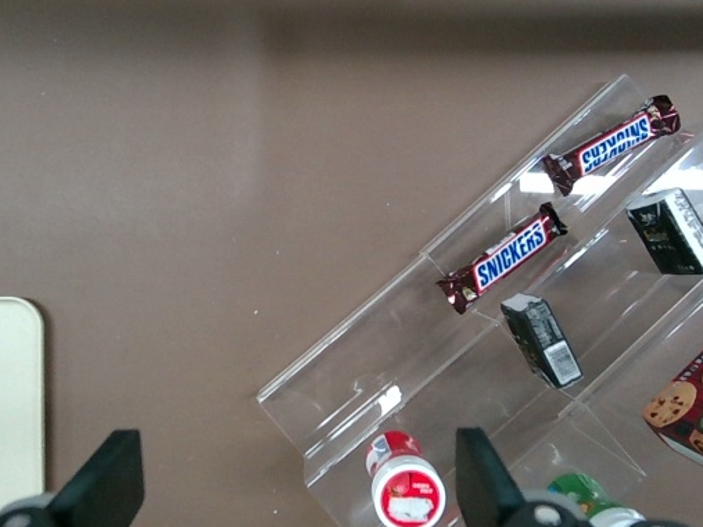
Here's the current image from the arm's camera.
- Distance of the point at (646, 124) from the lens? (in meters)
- Approx. 0.562 m
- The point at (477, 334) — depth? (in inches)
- Approx. 23.4 in
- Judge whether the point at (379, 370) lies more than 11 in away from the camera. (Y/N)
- Y
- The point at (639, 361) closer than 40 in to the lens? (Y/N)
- Y
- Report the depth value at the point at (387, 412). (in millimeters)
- Approx. 584 mm
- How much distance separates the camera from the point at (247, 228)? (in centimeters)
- Approx. 59.5 cm
